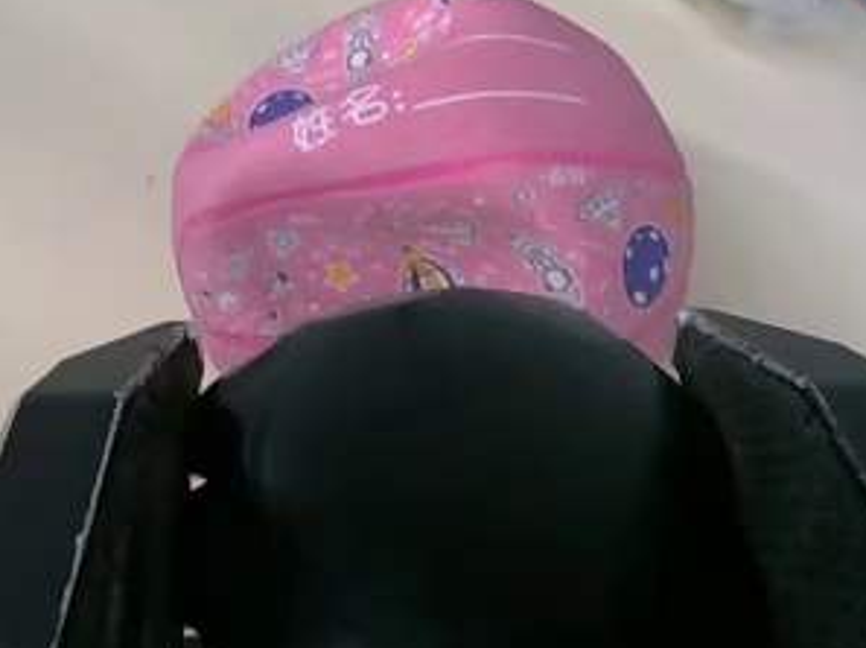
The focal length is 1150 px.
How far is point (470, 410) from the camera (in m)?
0.084
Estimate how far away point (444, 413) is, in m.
0.084
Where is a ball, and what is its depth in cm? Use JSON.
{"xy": [430, 191], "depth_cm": 32.5}
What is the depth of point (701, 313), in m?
0.094
